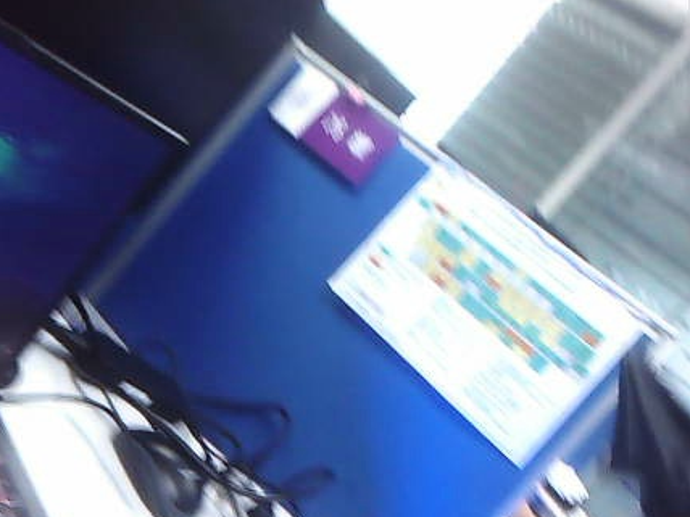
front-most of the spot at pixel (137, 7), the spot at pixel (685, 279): The spot at pixel (137, 7)
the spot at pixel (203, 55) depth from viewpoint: 67 centimeters
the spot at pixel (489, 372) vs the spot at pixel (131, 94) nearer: The spot at pixel (131, 94)
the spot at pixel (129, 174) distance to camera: 52 centimeters
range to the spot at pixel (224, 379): 91 centimeters
